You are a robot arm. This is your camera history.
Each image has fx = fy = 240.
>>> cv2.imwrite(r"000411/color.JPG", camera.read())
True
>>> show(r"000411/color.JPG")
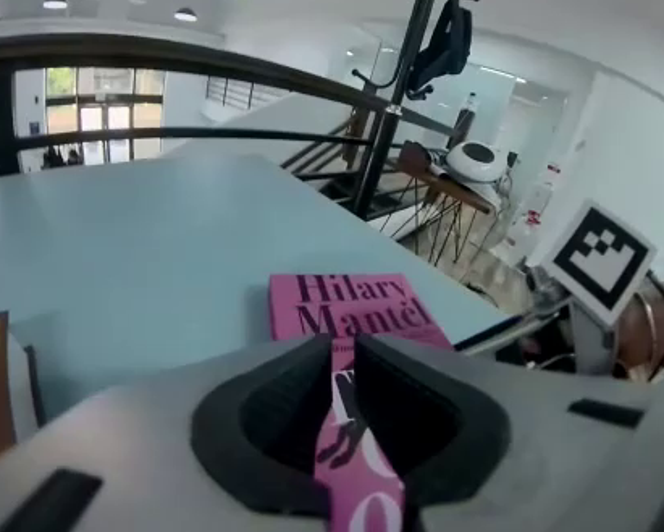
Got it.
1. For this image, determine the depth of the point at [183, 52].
39.6 centimeters, roughly.
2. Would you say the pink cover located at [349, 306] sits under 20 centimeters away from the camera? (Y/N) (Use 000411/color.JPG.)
N.
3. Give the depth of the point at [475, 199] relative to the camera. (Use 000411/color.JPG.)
I'd say 97.4 centimeters.
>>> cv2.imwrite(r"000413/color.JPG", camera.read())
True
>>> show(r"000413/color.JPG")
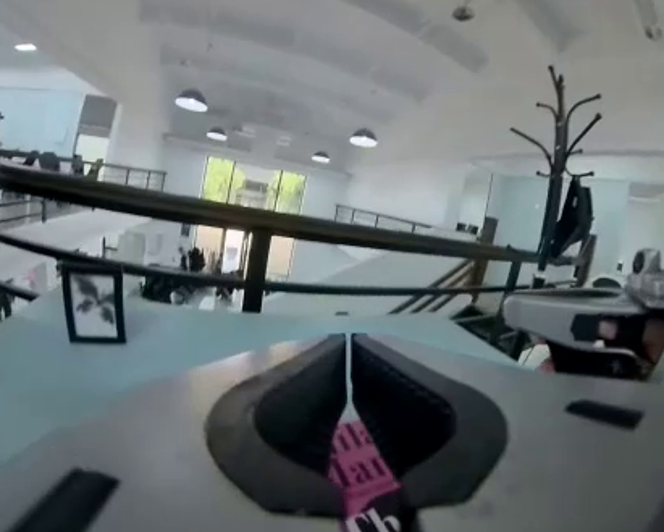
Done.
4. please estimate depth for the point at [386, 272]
Looks like 272.1 centimeters.
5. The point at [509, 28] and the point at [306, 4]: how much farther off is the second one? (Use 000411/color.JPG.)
The point at [306, 4] is 125.3 centimeters farther back.
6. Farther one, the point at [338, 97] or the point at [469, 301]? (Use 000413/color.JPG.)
Probably the point at [338, 97].
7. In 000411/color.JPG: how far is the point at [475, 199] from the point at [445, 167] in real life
Looks like 27.1 centimeters.
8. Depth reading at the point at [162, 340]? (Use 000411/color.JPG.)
Close to 19.7 centimeters.
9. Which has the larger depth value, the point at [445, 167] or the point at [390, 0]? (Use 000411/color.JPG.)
That's the point at [390, 0].
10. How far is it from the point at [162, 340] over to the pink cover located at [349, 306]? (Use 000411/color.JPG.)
Around 17.6 centimeters, point to point.
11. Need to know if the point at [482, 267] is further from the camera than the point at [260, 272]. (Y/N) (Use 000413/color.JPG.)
Y.
